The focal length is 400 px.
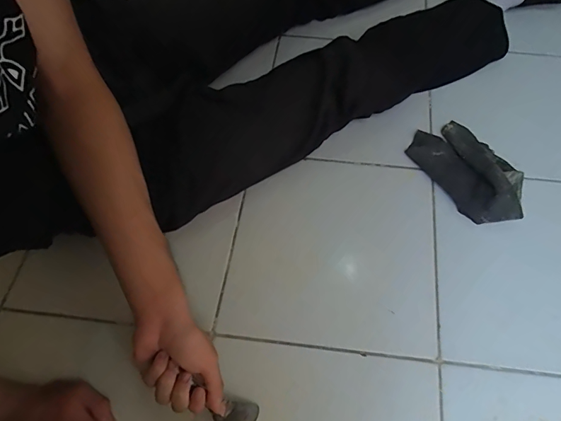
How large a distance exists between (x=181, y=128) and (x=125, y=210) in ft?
0.65

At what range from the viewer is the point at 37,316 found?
0.60 m

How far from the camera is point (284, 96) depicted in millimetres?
632

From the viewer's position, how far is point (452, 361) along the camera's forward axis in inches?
19.81

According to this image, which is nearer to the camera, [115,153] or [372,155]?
[115,153]

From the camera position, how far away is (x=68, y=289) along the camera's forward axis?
615 millimetres

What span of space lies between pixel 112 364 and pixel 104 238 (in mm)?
270

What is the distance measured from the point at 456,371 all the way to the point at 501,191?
25.8cm

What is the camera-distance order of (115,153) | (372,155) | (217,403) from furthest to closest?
(372,155) → (217,403) → (115,153)

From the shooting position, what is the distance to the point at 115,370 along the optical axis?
60.6cm

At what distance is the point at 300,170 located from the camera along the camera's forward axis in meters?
0.67

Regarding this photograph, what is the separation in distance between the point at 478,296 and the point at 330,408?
25.7 centimetres

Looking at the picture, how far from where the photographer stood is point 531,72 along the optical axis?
786 mm

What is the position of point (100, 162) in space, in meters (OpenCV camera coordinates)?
(-0.177, -0.048, 0.411)

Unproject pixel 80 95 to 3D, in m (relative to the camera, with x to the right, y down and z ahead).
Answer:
(-0.189, -0.109, 0.394)

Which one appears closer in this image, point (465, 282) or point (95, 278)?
point (465, 282)

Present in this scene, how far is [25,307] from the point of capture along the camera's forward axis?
0.59m

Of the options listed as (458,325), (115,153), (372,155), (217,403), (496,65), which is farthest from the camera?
(496,65)

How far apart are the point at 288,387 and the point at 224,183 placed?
0.957 ft

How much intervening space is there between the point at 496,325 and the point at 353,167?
1.039 feet

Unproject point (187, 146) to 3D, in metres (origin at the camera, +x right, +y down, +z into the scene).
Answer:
(-0.132, -0.091, 0.582)

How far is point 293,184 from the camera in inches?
26.34

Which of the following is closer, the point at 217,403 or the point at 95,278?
the point at 217,403
